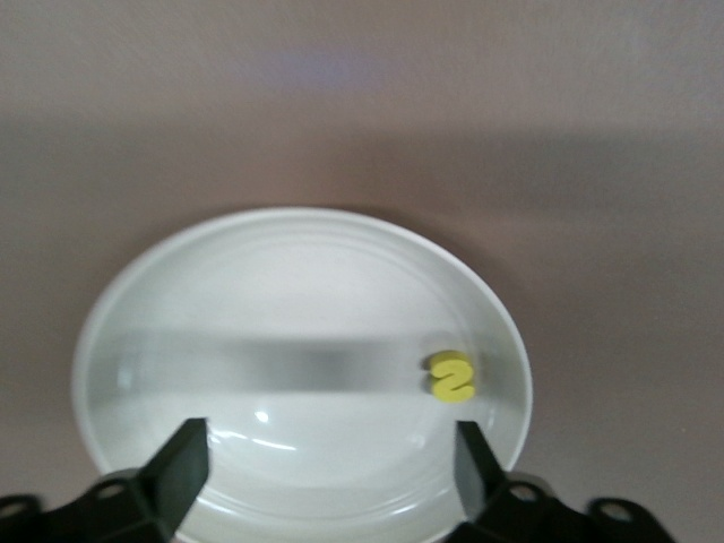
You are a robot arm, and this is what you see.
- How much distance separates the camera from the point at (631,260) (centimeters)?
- 19.8 centimeters
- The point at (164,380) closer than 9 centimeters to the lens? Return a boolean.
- false
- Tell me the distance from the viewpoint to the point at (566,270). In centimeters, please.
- 19.9 centimeters
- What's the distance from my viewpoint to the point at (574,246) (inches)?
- 7.6 inches
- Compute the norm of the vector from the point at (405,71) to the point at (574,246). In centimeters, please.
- 10.5 centimeters
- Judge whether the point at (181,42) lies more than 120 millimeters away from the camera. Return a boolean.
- true
